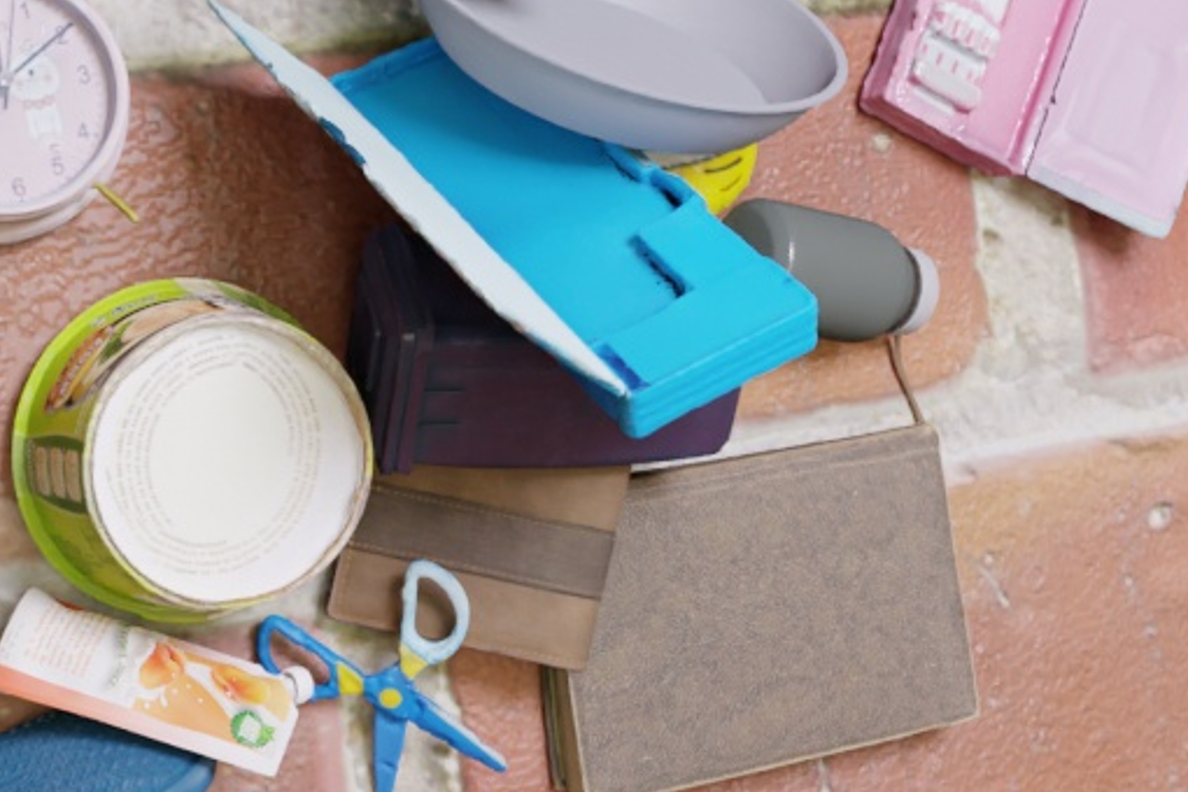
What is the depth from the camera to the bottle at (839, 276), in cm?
100.6
